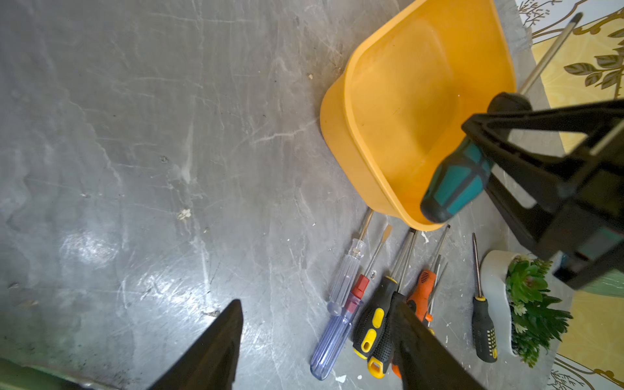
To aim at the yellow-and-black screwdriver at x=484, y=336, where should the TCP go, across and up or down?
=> right by 270 mm, down by 262 mm
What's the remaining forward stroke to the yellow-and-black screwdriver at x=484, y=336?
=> 146 mm
